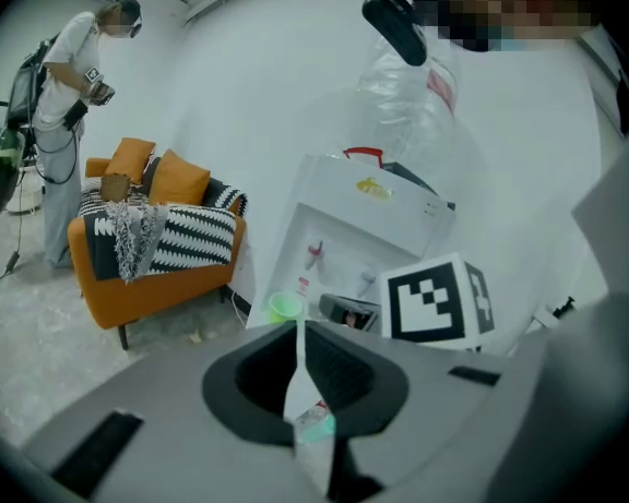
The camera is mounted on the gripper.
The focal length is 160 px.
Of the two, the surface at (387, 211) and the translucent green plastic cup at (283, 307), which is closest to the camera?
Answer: The surface at (387, 211).
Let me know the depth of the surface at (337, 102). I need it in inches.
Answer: 20.2 inches.
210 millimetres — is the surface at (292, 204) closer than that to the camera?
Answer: No.
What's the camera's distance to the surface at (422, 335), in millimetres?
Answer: 97 millimetres.
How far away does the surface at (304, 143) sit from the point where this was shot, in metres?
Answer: 0.598 metres.
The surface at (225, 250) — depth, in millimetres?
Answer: 630 millimetres.
